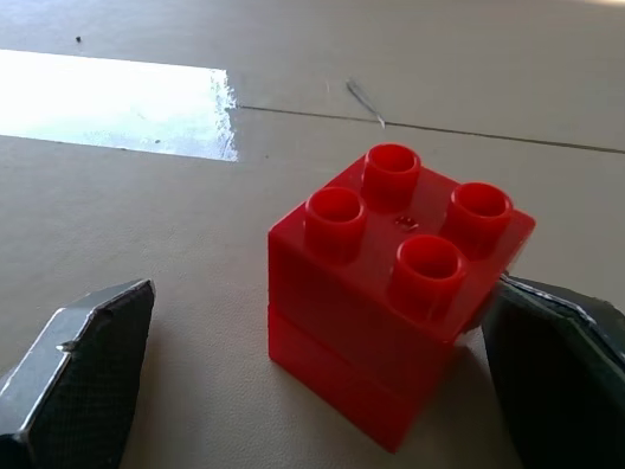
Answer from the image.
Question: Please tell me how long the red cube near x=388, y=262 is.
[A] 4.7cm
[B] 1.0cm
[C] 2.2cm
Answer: [A]

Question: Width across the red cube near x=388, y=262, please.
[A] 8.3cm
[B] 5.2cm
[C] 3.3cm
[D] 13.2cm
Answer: [C]

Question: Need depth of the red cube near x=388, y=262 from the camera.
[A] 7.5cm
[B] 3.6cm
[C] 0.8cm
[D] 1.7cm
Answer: [A]

